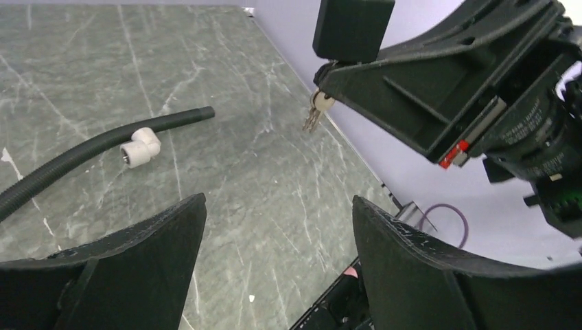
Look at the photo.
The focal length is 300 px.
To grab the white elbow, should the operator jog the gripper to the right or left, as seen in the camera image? left
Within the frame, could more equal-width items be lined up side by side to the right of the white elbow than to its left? yes
